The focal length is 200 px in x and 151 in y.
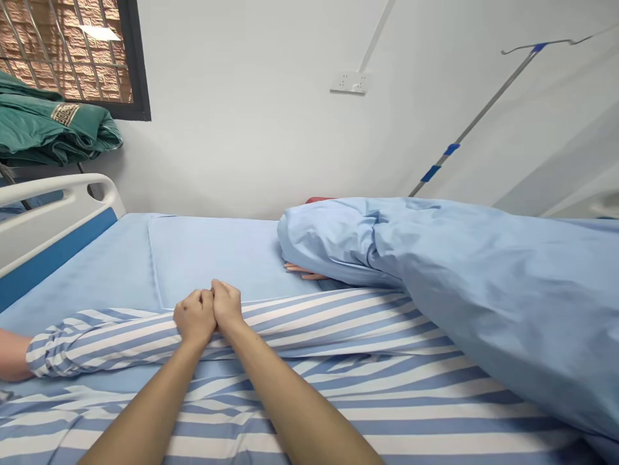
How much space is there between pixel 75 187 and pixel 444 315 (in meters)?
0.894

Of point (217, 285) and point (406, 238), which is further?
point (406, 238)

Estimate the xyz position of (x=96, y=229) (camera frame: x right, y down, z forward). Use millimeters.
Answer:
(-725, -13, 490)

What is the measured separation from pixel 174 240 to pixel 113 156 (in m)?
0.888

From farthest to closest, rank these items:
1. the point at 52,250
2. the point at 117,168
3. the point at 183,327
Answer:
the point at 117,168 → the point at 52,250 → the point at 183,327

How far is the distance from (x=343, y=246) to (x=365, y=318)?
7.42 inches

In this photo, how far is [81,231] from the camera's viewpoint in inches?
16.43

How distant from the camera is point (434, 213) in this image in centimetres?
51.0

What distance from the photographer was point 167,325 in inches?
11.36

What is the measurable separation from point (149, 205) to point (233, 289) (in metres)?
1.052

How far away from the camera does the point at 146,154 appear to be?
2.897 ft

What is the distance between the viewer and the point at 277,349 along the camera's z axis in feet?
1.210

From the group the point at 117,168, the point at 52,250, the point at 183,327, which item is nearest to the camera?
the point at 183,327

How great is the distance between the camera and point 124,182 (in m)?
0.872

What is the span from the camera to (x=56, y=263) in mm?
333

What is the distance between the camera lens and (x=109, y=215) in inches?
22.06

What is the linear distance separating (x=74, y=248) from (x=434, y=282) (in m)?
0.855

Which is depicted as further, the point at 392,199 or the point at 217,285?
the point at 392,199

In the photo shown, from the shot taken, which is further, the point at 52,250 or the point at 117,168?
the point at 117,168

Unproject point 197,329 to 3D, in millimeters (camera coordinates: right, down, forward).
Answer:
(-160, 195, 263)

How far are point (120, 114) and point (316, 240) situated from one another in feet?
4.075

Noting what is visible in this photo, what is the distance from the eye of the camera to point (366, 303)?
476 millimetres

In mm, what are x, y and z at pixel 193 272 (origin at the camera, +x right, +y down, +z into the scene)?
(-321, 156, 509)
